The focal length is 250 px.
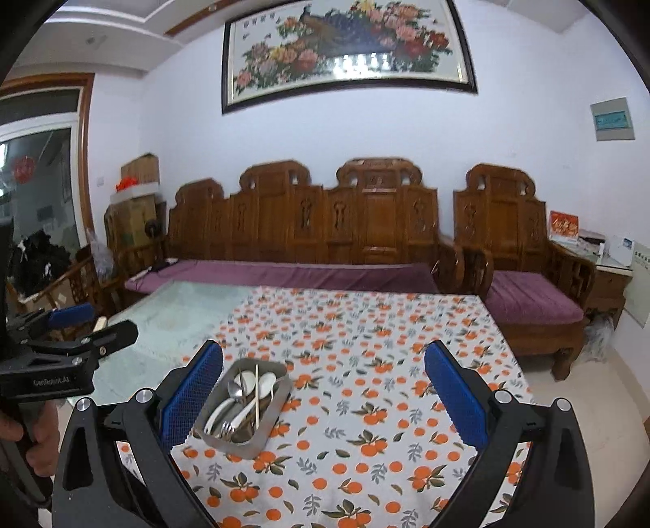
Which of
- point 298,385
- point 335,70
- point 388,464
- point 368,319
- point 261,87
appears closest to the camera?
point 388,464

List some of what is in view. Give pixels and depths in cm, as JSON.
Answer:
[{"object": "armchair", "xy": [528, 300], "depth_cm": 83.8}, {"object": "tray", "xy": [236, 443], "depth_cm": 32.5}]

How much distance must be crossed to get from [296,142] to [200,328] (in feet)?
4.332

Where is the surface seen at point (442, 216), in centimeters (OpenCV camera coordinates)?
(73.5, -35.7, 140.1)

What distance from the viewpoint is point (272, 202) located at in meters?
1.609

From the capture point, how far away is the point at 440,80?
3.550 ft

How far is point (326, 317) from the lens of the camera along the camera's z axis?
73.9 cm

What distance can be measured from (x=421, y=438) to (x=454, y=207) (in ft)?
4.440

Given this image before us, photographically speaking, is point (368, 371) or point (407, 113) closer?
point (368, 371)

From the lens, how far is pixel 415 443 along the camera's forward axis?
327mm

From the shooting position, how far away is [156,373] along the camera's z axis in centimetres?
50.3

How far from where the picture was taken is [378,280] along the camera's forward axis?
1.240 metres

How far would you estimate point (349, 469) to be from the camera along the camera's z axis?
0.297 metres

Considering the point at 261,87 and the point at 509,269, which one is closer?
the point at 509,269

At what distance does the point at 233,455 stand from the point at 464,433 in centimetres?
40.6

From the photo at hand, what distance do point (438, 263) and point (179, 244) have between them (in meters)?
1.951

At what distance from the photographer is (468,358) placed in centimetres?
50.4

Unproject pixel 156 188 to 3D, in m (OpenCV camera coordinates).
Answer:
(-1.507, -0.777, 1.797)
